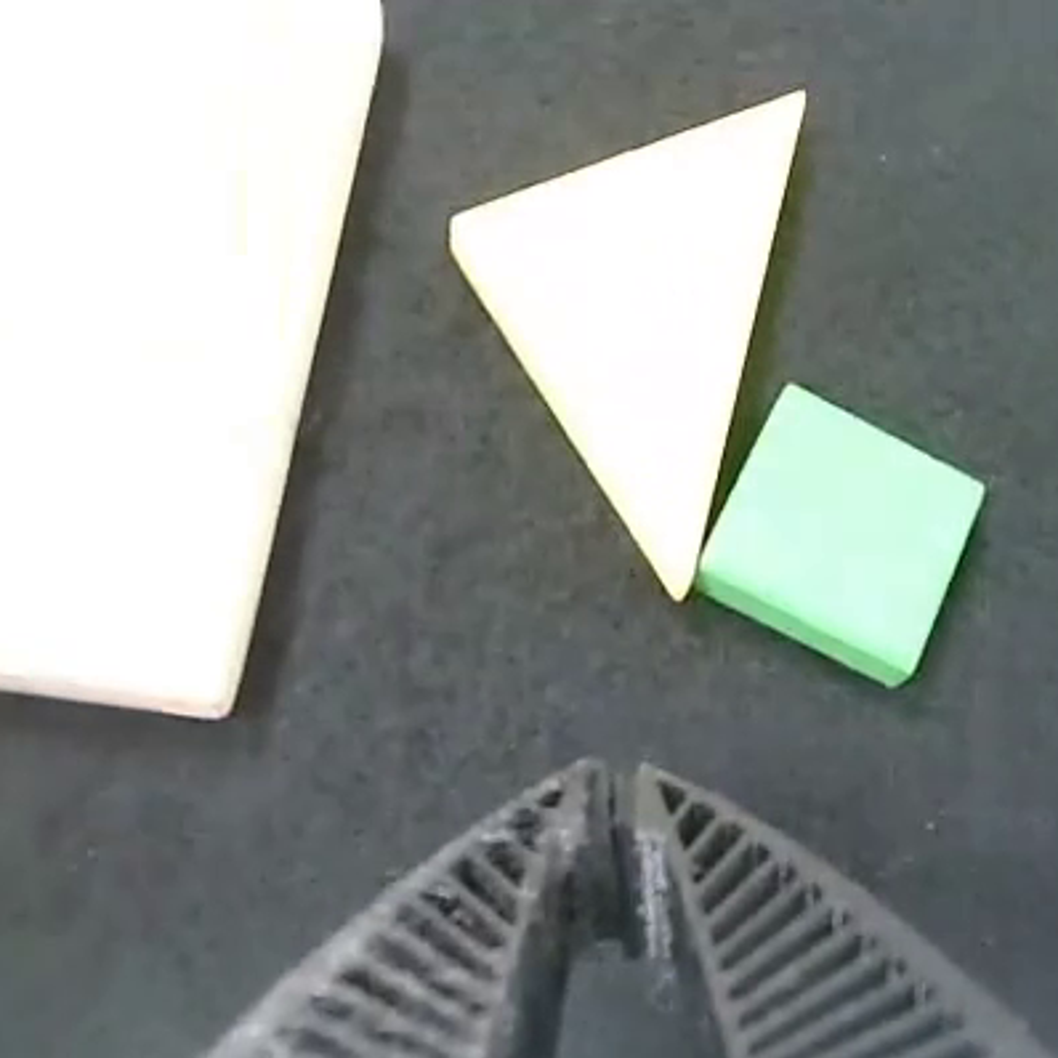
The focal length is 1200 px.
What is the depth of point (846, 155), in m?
0.215
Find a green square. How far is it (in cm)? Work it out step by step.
Position in the image: (841, 532)
Edges: (733, 482), (947, 589)
Size in pixels = sqrt((947 - 733)^2 + (589 - 482)^2) = 239 px
Actual size: about 3.6 cm
Distance from the camera = focal length * actual size / size in pixels = 1200 * 3.6 / 239 = 18.1 cm
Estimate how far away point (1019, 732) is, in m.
0.187
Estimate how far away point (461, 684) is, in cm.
16.8
